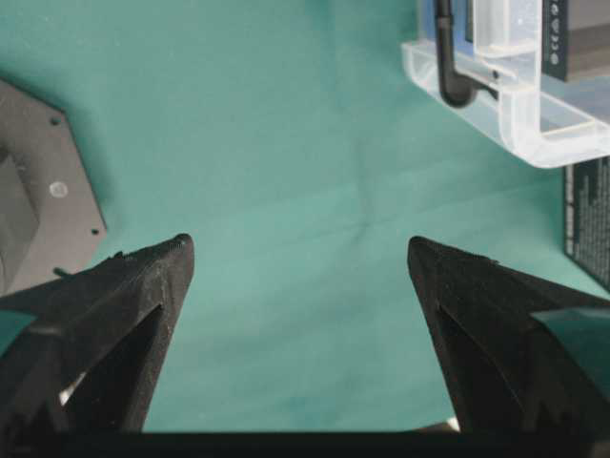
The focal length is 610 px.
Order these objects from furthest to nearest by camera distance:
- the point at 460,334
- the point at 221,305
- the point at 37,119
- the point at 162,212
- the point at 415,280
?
the point at 221,305
the point at 162,212
the point at 37,119
the point at 415,280
the point at 460,334

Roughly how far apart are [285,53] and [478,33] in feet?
0.526

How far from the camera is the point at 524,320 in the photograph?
9.8cm

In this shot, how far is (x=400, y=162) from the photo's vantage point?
0.454m

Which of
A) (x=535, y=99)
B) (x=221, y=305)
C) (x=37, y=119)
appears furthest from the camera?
(x=221, y=305)

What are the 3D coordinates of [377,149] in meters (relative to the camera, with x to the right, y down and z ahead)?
(0.061, -0.055, 0.446)

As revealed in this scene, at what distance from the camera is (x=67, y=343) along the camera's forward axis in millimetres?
97

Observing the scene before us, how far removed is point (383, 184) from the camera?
0.459 metres

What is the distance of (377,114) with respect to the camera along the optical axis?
0.434 metres

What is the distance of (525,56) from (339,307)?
281 millimetres

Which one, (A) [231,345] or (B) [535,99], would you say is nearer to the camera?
(B) [535,99]

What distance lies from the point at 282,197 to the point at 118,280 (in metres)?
0.327

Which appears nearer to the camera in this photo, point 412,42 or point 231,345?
point 412,42

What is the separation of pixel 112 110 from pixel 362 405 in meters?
0.340

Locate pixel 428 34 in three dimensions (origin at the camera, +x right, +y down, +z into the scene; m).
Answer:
(0.088, -0.126, 0.400)

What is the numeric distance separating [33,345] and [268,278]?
38.4 cm

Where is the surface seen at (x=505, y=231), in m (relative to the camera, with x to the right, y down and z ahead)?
(0.174, 0.005, 0.501)

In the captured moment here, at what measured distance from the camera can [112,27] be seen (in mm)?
374

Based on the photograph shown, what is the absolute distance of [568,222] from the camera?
0.504m

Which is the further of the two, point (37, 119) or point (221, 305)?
point (221, 305)

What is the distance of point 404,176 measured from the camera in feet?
1.507

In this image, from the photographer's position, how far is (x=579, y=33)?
320 mm

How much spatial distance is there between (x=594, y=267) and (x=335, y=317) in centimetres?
21.2
